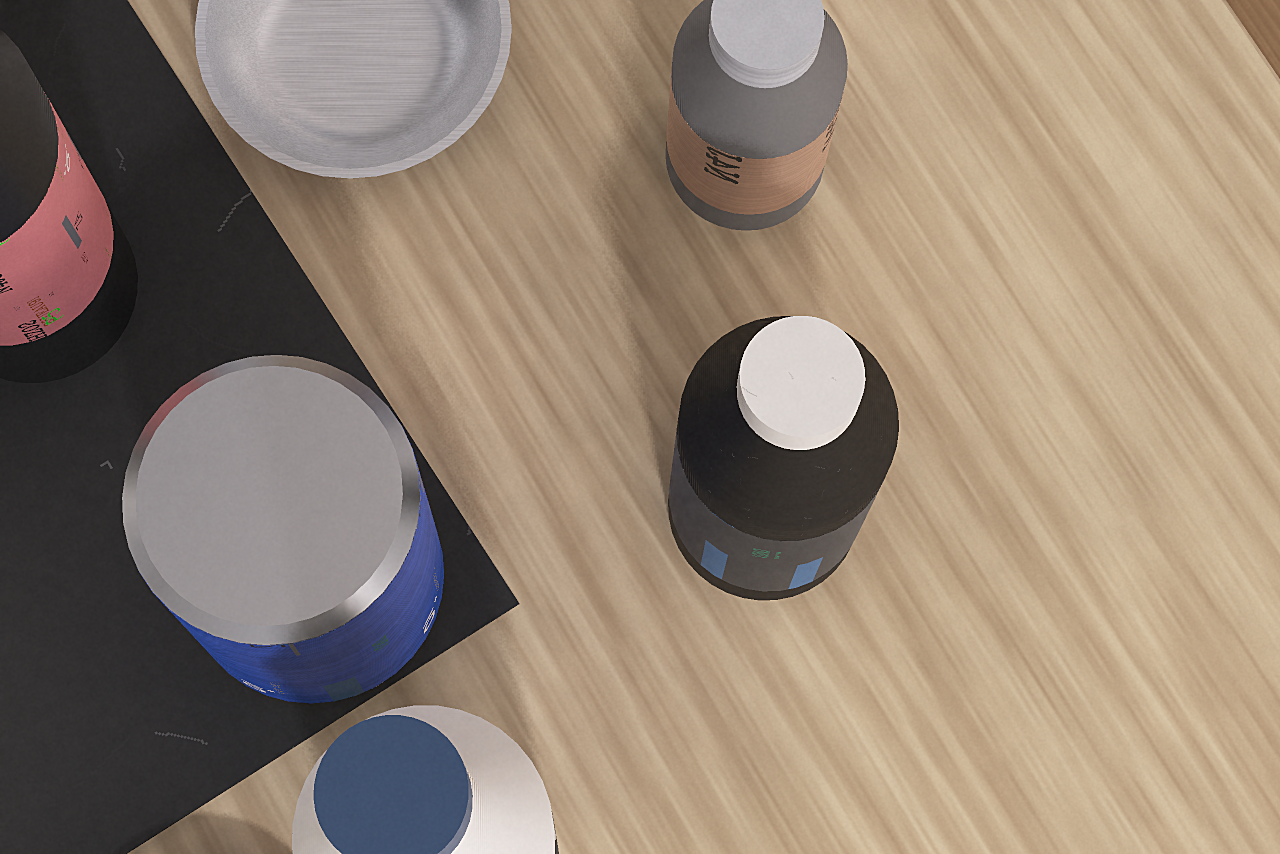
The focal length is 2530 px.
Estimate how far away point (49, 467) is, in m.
0.739
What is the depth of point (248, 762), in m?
0.719
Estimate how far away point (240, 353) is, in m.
0.749
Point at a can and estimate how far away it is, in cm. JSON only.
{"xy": [286, 527], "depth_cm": 62.4}
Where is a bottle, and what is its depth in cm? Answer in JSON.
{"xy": [753, 108], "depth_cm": 68.3}
